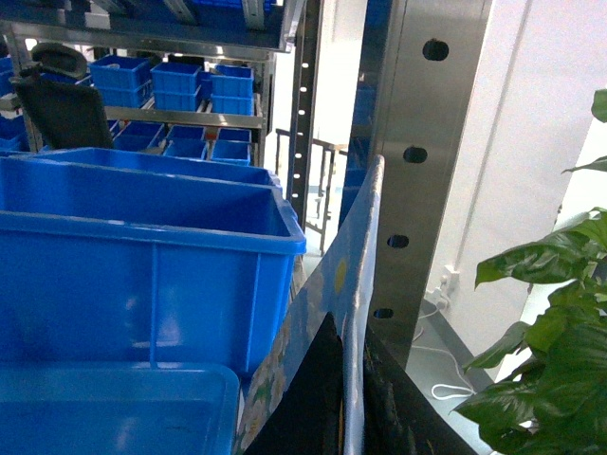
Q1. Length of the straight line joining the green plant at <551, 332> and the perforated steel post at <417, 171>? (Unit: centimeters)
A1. About 84.3 cm.

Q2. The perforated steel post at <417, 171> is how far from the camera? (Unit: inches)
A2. About 7.9 in from the camera.

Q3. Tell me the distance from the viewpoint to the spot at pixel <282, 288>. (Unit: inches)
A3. Around 15.8 in.

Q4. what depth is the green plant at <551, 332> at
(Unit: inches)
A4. The camera is 33.4 in from the green plant at <551, 332>.

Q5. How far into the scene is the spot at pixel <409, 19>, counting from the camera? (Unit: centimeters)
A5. Looks like 17.2 cm.

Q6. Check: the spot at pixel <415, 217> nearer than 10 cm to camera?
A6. no

